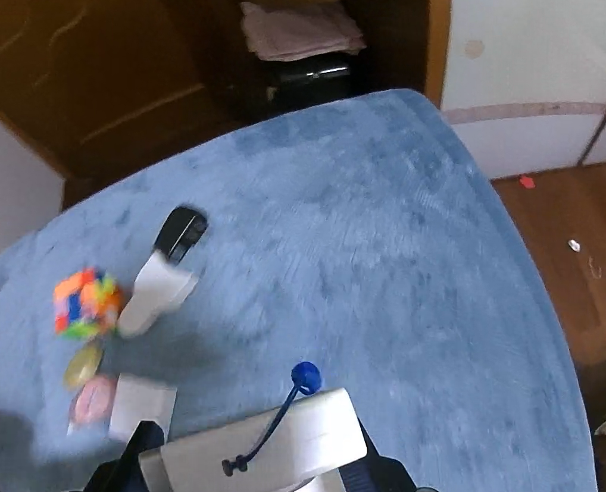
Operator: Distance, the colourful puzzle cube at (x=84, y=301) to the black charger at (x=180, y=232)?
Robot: 11.5 centimetres.
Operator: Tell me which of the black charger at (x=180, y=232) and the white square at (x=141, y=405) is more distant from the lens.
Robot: The black charger.
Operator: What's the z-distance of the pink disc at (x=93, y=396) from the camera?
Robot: 29.2 centimetres.
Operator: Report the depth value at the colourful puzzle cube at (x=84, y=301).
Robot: 30.0 centimetres.
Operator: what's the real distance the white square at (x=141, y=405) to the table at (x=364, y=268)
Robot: 23.3 centimetres.
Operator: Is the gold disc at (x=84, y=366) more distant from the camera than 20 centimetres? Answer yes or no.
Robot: Yes.
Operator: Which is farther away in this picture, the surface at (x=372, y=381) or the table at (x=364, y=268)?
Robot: The table at (x=364, y=268).
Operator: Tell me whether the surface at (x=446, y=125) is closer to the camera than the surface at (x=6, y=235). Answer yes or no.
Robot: Yes.
